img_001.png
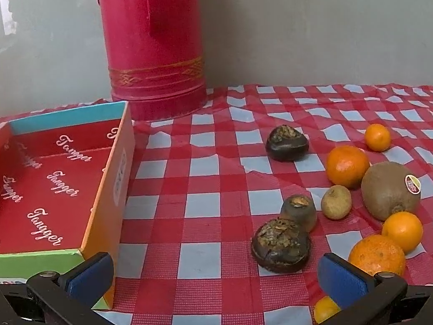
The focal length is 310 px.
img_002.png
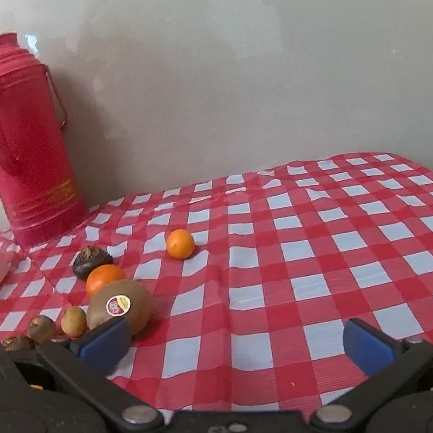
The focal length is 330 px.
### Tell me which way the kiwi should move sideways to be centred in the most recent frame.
Right.

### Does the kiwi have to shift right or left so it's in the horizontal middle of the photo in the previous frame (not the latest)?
Left.

